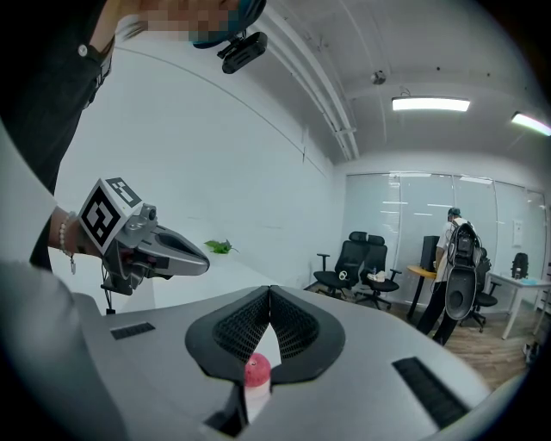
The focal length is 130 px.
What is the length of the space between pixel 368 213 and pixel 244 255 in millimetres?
2378

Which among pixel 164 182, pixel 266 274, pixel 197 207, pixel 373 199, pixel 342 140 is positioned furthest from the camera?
pixel 373 199

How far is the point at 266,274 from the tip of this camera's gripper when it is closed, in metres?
1.339

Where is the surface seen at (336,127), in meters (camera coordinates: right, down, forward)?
(0.926, -1.424, 1.628)

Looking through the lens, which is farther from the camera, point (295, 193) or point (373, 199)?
point (373, 199)

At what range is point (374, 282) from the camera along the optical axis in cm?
158.5

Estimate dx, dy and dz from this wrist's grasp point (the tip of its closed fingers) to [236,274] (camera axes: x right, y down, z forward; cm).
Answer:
(-24.2, 29.1, 67.0)

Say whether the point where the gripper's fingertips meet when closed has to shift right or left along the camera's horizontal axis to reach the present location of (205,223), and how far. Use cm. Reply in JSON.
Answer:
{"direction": "left", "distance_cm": 48.3}

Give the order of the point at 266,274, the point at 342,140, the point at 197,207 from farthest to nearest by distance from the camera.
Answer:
the point at 342,140, the point at 266,274, the point at 197,207

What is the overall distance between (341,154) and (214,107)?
270.8 centimetres

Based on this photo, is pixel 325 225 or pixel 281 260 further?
pixel 325 225

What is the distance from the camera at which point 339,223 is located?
2483 mm

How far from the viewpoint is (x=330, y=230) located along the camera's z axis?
100.96 inches

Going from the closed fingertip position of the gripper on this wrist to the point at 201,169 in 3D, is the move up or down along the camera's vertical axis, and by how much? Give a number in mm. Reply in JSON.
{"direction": "up", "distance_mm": 407}

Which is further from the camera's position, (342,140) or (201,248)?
(342,140)

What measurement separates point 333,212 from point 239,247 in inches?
85.23

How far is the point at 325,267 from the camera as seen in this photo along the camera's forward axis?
78.48 inches

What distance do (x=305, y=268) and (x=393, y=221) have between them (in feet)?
5.985

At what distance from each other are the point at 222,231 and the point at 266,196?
0.539 metres

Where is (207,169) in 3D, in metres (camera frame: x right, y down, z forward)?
(-0.482, -0.361, 0.822)

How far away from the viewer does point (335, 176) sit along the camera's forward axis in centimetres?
260.7

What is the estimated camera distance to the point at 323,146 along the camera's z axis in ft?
7.245

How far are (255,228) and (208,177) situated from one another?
586 millimetres

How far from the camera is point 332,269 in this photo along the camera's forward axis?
246.2 cm

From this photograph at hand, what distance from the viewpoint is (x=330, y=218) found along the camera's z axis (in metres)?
2.561

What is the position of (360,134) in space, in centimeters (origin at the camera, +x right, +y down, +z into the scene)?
(188.5, -190.3, 227.9)

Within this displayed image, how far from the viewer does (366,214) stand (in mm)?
2217
